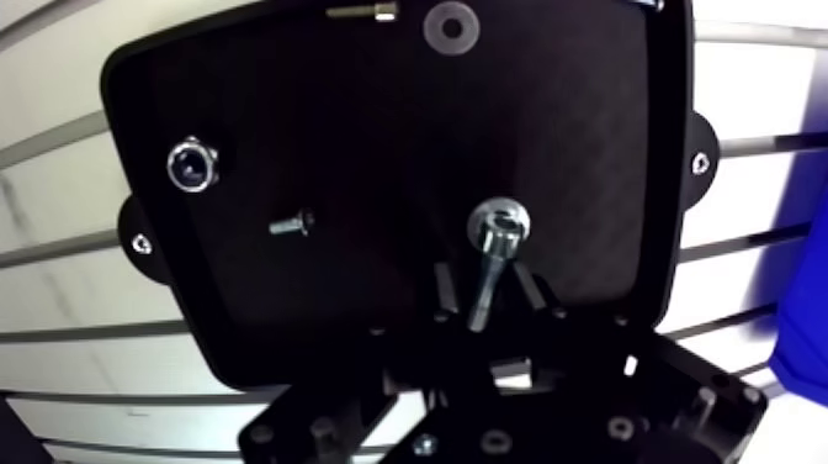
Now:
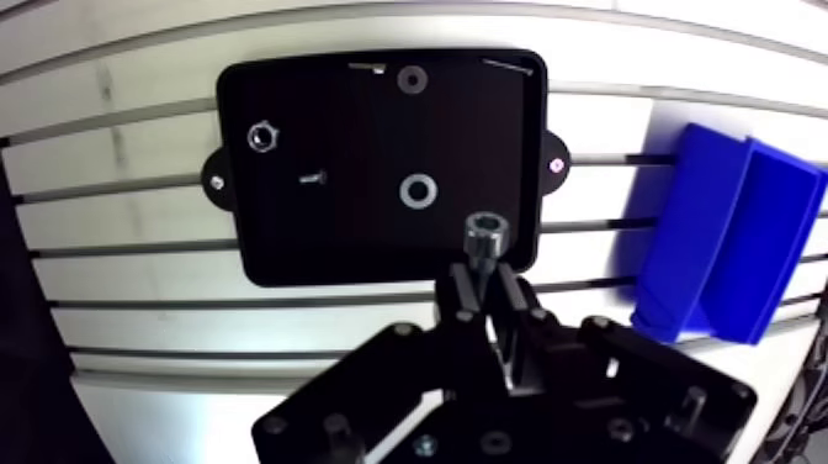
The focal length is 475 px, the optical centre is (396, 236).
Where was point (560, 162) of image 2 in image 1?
[704, 158]
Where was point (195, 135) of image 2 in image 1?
[104, 168]
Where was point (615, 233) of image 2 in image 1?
[761, 251]
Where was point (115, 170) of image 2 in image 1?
[16, 234]
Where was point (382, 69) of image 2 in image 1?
[392, 13]
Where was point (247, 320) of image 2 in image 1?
[237, 417]
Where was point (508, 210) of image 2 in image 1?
[623, 238]
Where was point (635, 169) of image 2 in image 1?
[791, 158]
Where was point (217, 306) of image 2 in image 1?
[194, 400]
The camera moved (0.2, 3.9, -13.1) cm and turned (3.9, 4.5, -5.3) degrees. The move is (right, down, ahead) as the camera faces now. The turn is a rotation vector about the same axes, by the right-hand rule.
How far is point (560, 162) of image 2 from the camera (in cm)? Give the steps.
Match in image 1: (704, 158)
Lens distortion: too large to triangulate
Depth ≈ 29.5 cm
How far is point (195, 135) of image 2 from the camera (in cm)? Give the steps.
Match in image 1: (104, 168)
Lens distortion: too large to triangulate
Depth ≈ 28.7 cm
